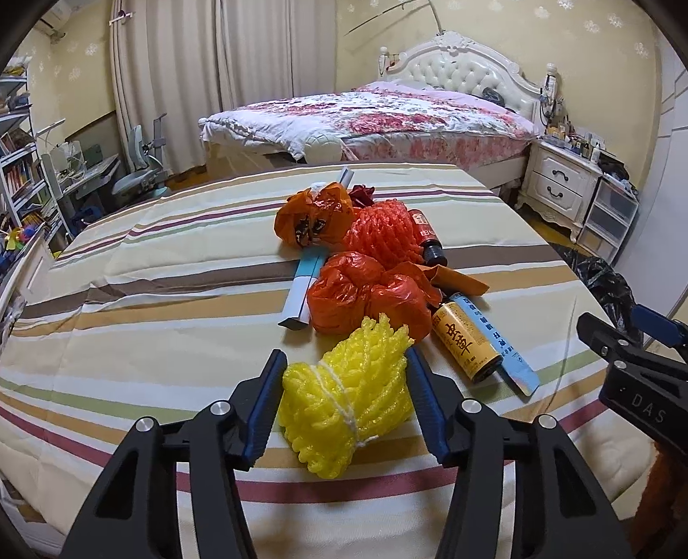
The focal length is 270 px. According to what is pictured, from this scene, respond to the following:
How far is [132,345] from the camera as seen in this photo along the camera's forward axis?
0.17 metres

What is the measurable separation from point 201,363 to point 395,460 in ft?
0.44

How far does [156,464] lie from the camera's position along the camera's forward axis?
0.05 meters

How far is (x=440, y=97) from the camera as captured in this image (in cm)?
162.6

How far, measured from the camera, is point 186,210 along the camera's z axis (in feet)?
1.11

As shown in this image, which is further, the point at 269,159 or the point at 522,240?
the point at 269,159

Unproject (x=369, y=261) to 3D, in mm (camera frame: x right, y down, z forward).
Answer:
(15, -11, 162)

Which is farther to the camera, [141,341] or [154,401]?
[141,341]

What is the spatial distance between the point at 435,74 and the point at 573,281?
261.4cm

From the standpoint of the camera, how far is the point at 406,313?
0.14 metres

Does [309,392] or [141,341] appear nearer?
[309,392]

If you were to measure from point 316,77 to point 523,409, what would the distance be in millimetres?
3443

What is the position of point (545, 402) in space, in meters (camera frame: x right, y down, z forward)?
(0.129, 0.077, 0.124)

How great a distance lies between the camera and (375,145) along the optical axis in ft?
2.29

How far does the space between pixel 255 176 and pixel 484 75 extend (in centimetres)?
229.6

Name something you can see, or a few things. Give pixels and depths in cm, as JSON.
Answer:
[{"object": "striped tablecloth", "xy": [173, 309], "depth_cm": 19.5}]

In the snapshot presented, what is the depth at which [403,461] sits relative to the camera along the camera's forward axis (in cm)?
11.3

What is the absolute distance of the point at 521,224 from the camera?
0.909 ft
